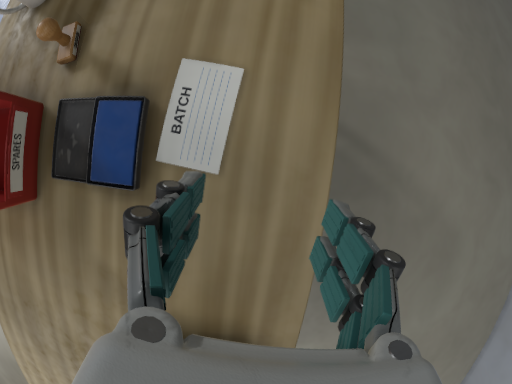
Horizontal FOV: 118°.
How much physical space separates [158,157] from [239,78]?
0.131 metres

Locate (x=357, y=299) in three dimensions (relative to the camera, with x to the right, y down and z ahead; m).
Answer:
(0.050, 0.053, 0.107)

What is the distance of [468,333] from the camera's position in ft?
4.166

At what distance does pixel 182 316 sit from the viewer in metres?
0.301

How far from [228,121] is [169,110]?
0.071m

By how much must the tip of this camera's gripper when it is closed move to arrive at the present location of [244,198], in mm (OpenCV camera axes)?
(-17, -16, 137)

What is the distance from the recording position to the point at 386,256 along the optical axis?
0.309 ft

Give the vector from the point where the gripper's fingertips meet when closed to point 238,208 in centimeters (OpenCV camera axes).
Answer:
(-2.4, -0.4, 13.9)

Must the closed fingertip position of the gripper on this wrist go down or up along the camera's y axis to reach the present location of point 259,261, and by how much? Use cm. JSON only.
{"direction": "down", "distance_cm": 6.1}

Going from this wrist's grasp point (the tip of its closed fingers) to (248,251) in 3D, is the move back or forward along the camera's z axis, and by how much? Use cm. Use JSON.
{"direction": "forward", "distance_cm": 14.6}

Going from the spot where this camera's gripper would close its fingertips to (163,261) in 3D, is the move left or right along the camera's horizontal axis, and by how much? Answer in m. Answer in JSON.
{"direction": "left", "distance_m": 0.049}

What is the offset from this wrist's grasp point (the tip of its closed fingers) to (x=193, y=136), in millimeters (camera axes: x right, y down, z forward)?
(-74, -86, 124)

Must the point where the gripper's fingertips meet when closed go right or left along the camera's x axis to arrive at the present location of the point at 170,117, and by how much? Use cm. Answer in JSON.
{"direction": "left", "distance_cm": 10.2}

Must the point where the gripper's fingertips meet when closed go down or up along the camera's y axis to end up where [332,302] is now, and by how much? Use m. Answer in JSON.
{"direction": "down", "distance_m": 0.035}

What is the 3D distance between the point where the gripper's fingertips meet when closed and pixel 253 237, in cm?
14.7

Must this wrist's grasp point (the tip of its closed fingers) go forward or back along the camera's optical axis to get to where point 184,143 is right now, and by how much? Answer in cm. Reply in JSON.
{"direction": "forward", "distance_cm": 12.4}

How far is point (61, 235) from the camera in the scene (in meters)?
0.279

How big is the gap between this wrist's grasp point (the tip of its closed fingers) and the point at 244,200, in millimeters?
139

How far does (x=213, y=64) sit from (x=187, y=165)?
0.403 feet

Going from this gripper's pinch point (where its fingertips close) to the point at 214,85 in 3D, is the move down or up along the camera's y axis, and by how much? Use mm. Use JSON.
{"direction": "up", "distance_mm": 146}
